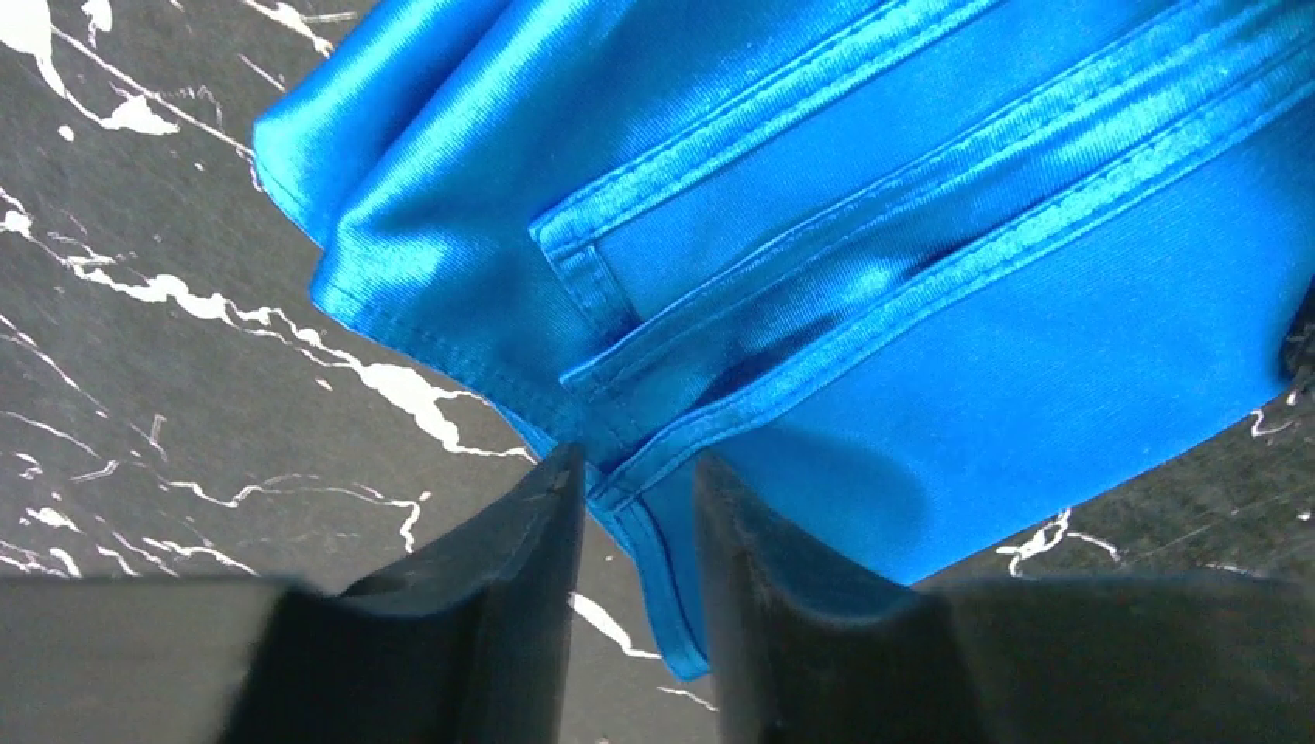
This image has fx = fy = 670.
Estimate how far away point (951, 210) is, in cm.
11.6
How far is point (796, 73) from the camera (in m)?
0.109
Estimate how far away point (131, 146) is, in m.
0.141
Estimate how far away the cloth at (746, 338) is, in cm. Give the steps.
Actual span: about 16.2 cm
Edge pixels: (371, 338), (1281, 338)
Span in the image = 1281 - 371 = 910 px
Distance = focal length * actual span / span in the image = 670 * 16.2 / 910 = 11.9 cm
